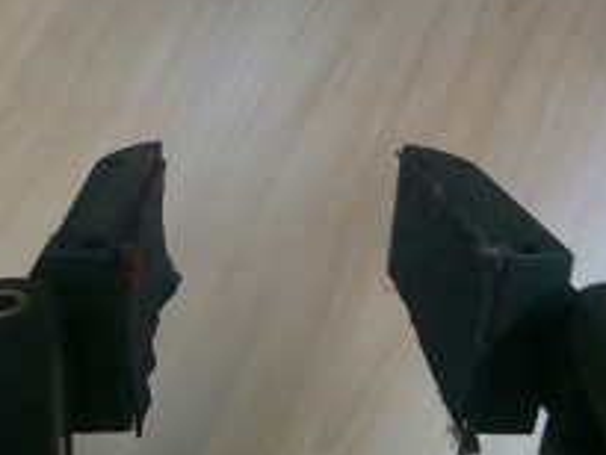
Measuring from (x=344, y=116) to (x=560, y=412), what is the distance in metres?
0.192

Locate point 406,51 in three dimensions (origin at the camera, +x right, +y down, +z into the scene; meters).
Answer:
(0.042, -0.072, 0.266)

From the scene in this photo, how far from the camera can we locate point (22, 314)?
68 mm

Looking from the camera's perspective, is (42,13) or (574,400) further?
(42,13)

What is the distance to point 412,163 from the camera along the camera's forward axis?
0.103 m

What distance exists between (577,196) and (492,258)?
185 millimetres

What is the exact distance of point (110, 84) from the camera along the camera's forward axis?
268 millimetres

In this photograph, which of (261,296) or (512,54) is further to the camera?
(512,54)

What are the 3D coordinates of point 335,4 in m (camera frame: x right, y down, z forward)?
(0.014, -0.096, 0.274)

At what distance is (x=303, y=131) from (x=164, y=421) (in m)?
0.121

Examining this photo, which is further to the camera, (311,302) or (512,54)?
(512,54)

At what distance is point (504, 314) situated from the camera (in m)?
0.079

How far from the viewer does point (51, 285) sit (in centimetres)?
7.4

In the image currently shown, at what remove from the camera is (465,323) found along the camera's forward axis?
0.084m

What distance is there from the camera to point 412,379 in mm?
229

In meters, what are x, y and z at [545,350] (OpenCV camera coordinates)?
(0.028, 0.014, 0.082)

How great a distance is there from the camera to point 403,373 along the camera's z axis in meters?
0.229

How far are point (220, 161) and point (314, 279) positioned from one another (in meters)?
0.061

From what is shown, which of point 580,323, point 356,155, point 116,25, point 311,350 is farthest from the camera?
point 116,25

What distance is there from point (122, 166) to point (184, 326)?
0.147 m

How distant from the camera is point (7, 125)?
0.868 feet

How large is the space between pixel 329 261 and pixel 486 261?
16.4cm

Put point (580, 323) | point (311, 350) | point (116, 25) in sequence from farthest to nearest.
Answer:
1. point (116, 25)
2. point (311, 350)
3. point (580, 323)
